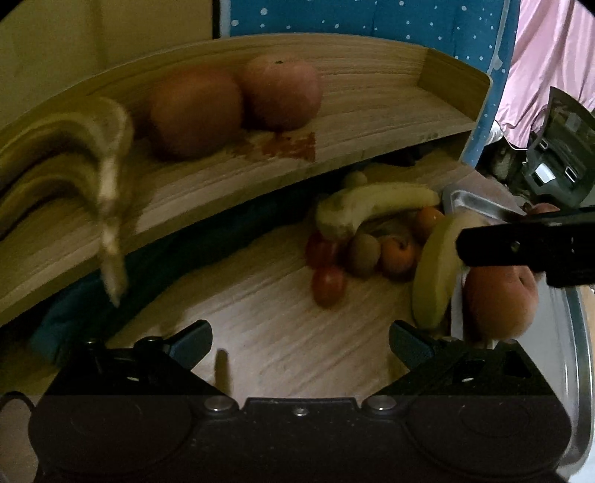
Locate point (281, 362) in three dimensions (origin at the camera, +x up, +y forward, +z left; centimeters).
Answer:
(-6.7, 16.5, 1.2)

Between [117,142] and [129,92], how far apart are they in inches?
2.76

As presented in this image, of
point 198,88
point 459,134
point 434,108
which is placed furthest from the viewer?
point 459,134

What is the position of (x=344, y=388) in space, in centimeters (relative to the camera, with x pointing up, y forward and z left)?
(-8.2, 15.8, -2.8)

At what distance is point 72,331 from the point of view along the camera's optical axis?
0.404 ft

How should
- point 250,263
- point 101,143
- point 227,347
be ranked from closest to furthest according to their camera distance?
point 101,143, point 227,347, point 250,263

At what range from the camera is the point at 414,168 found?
305 millimetres

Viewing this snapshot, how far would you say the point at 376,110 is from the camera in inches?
9.62

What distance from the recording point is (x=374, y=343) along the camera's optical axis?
177 millimetres

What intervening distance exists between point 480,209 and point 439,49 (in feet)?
0.818

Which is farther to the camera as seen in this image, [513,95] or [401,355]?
[513,95]

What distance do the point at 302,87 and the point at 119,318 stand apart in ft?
0.667

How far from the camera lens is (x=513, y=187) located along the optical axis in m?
1.558

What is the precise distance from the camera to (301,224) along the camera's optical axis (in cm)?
23.4

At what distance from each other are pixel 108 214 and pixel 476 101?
40.1 centimetres

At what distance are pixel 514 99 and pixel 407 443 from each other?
223.4 cm

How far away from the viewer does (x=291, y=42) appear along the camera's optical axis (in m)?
0.194

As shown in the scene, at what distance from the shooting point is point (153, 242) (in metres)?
0.149

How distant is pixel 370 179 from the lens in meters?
0.282

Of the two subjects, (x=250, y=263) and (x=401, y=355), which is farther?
(x=250, y=263)

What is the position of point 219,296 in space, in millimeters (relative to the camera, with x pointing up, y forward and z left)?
(-28, 188, 56)

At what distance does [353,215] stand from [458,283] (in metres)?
0.101

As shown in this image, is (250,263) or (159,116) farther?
(250,263)
